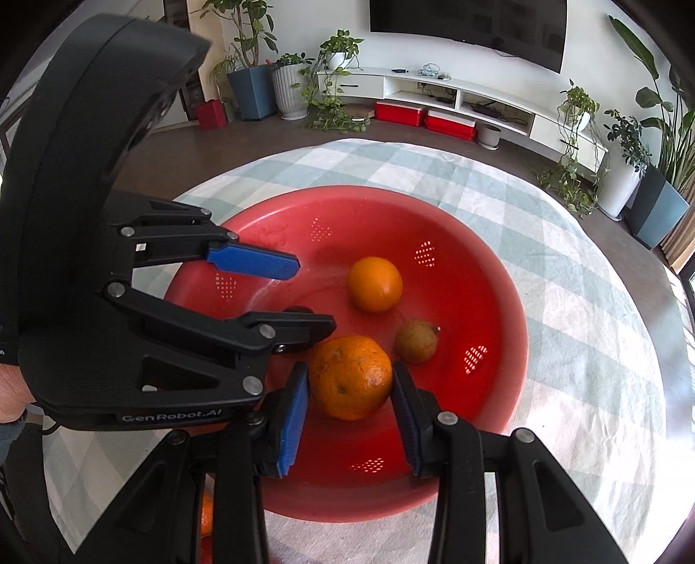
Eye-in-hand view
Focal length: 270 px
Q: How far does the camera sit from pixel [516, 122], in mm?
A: 1233 mm
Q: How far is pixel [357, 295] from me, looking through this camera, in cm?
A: 16.7 cm
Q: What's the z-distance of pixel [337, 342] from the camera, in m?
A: 0.114 m
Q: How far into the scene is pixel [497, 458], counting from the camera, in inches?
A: 2.5 in
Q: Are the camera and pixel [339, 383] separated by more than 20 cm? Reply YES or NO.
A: NO
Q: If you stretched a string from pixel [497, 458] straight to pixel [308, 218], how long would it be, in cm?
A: 18.0 cm
